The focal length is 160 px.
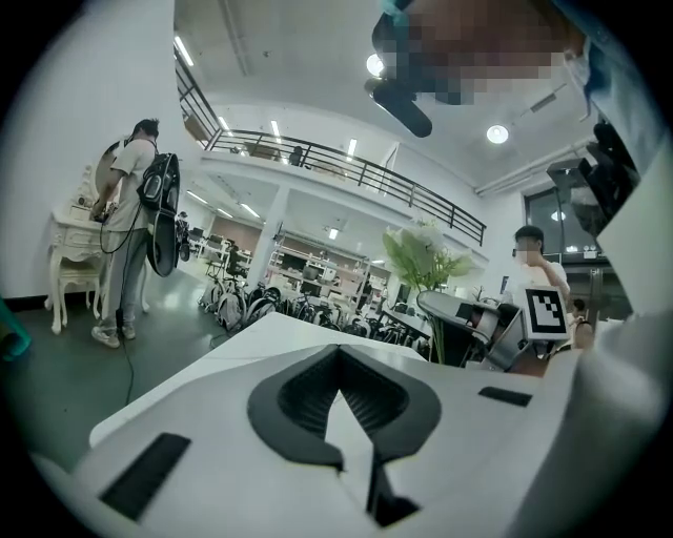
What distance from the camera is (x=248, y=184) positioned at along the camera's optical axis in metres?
3.343

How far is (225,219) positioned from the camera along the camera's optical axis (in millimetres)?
5716

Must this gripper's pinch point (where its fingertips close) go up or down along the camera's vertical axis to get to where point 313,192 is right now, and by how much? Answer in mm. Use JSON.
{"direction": "up", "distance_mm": 1533}

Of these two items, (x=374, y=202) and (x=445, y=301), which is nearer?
(x=445, y=301)

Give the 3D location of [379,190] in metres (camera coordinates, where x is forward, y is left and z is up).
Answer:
(3.397, -1.003, 1.811)

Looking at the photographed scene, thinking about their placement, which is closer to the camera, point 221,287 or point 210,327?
point 210,327

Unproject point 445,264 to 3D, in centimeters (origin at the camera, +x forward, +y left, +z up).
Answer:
(22.0, -17.1, 0.7)

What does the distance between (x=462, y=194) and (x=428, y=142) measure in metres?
1.716

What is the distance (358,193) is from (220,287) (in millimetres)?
2790

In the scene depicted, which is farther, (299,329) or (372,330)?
(372,330)

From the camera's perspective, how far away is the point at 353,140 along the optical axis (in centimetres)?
441.1

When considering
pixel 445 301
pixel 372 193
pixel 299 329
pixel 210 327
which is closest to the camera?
pixel 445 301

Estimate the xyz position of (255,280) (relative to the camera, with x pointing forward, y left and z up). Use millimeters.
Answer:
(2703, 1461, -203)

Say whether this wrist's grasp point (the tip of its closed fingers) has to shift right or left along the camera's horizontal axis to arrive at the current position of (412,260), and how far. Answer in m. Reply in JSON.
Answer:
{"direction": "right", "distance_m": 0.107}

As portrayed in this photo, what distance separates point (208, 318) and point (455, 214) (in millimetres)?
5407

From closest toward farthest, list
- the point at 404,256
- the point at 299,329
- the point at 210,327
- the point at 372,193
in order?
the point at 404,256
the point at 299,329
the point at 210,327
the point at 372,193

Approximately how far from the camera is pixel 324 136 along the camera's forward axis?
15.056 ft

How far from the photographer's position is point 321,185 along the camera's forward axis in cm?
291.2

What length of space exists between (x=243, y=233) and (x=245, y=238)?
0.679ft

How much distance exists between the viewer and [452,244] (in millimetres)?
3195

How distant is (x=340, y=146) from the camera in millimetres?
4918

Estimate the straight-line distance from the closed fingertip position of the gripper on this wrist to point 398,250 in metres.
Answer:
0.166

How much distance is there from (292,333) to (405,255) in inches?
18.39

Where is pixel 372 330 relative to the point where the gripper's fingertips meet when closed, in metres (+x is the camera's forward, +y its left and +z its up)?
(2.319, -0.588, -0.940)

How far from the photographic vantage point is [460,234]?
3.121m

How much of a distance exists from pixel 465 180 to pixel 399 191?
7.982 feet

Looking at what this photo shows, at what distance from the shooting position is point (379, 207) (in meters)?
3.027
